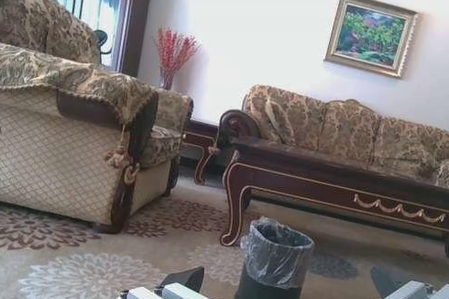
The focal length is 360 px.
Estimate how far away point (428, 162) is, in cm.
328.5
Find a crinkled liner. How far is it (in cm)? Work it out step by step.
Pixel: (278, 255)
Endpoints: (241, 243), (308, 265)
Size in the image = sqrt((308 - 241)^2 + (265 - 243)^2) = 71 px
Physical size: about 24.0 cm
Depth = focal length * physical size / size in the image = 360 * 24.0 / 71 = 121.7 cm
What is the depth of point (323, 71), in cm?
363.6
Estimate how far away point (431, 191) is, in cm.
169.7
